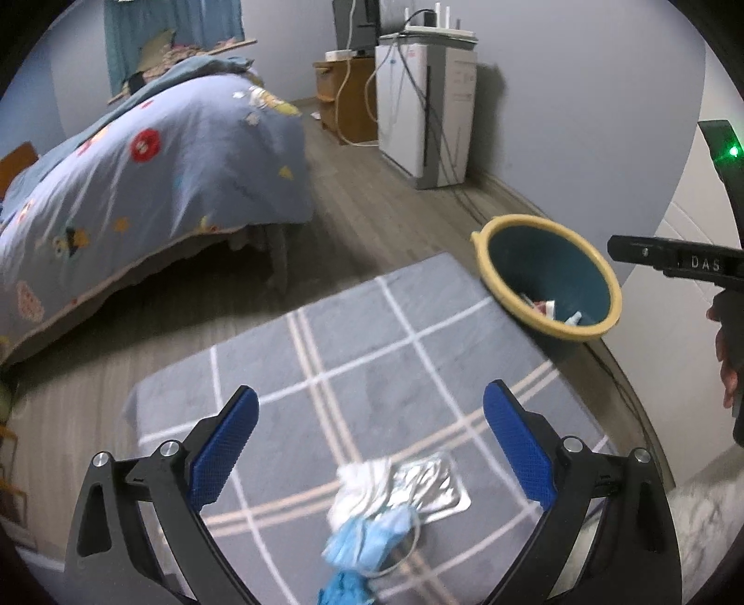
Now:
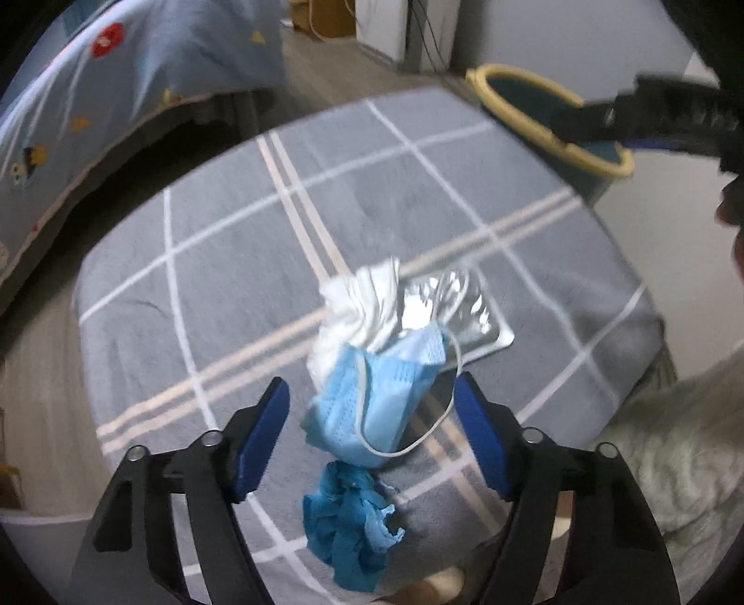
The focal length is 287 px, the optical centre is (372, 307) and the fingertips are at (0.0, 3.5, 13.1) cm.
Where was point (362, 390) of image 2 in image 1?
[359, 541]
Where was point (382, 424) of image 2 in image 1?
[369, 559]
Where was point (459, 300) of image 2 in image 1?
[431, 482]
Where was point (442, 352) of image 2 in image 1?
[408, 526]
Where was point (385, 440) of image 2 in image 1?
[371, 566]
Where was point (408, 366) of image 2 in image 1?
[386, 533]
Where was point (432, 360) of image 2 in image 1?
[401, 530]
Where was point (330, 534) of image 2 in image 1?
out of view
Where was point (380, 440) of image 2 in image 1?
[368, 566]
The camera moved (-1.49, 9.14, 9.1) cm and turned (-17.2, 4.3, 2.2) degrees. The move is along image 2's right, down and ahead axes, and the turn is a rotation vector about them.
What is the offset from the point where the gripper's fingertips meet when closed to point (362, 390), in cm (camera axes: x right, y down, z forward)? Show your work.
In image 1: (359, 541)
Lens distortion: too large to triangulate
Depth by eye ≈ 13.0 cm
Right of the camera = (x − centre x) × depth / focal length = (362 − 372) × 13.0 / 287 = -0.5 cm
Down from the camera = (y − centre y) × depth / focal length = (390 − 307) × 13.0 / 287 = 3.8 cm
Offset = (right, down, depth) − fingertips = (-0.5, 3.8, 13.0) − (0.0, 3.5, 13.1) = (-0.5, 0.3, -0.1) cm
If I closed now, would that point be between the fingertips? yes
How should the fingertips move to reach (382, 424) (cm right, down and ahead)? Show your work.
In image 1: (369, 559)
Lens distortion: too large to triangulate
Depth by eye ≈ 12.7 cm
Right of the camera ≈ 0.5 cm
Down from the camera ≈ 5.5 cm
Offset = (right, down, depth) − fingertips = (0.5, 5.5, 12.7) − (0.0, 3.5, 13.1) = (0.5, 2.0, -0.4) cm
If I closed now, would that point be between the fingertips? no
